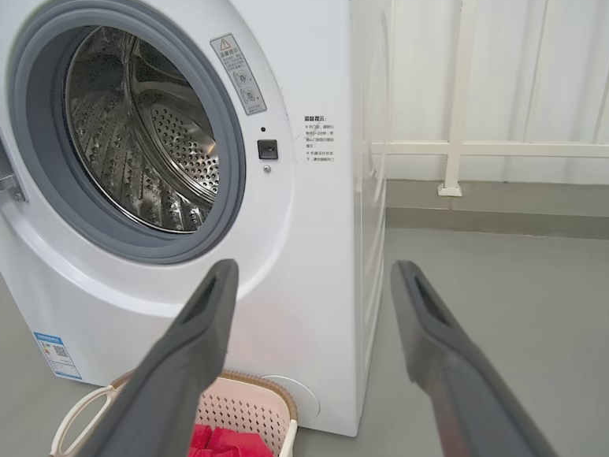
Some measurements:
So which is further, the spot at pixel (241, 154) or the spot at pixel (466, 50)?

The spot at pixel (466, 50)

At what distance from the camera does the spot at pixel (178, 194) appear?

769 millimetres

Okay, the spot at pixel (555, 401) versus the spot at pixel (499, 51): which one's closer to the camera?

The spot at pixel (555, 401)

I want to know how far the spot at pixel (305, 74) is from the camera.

346 millimetres

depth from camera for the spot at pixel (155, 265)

539 millimetres

